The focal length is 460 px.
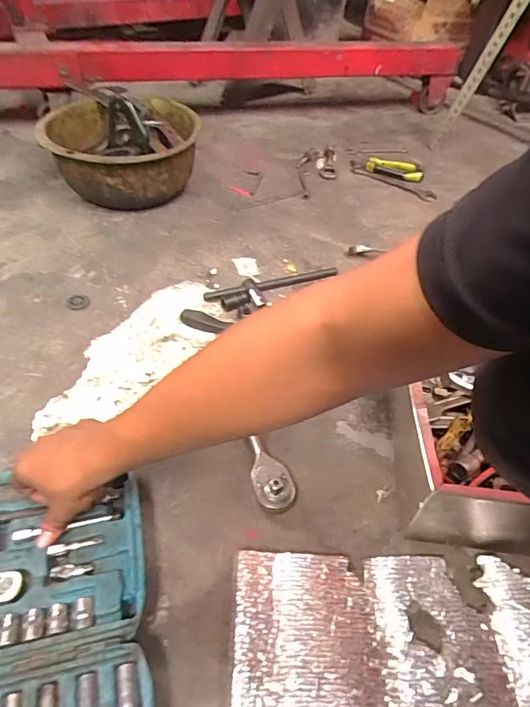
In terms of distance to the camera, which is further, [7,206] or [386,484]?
[7,206]

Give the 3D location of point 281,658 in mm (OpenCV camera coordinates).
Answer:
(15, 274, 415)

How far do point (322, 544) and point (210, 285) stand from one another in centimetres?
46.3

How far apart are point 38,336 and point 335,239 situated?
0.559 m

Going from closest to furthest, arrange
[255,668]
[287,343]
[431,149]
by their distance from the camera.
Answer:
[287,343], [255,668], [431,149]

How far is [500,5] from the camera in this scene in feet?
5.215

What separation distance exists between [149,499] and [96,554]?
3.25 inches

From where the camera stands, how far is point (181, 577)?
1.540ft

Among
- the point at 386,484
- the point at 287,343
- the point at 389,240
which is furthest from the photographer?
the point at 389,240

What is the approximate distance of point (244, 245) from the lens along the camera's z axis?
0.866 meters

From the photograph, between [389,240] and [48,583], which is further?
[389,240]

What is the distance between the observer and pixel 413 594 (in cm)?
45.6

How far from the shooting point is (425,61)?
1306 mm

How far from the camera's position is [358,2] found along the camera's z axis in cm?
178.0

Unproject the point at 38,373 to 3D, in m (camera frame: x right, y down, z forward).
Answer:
(-0.317, 0.028, 0.646)

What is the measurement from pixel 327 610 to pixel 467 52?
6.176 ft

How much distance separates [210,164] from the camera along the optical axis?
3.575 feet

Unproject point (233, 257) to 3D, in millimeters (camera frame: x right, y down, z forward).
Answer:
(-58, -174, 842)

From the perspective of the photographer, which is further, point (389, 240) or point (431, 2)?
point (431, 2)

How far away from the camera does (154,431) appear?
34.7 cm

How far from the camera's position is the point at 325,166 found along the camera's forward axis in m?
1.115

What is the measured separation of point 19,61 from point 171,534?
111.6 centimetres

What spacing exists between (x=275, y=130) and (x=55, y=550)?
1143 mm
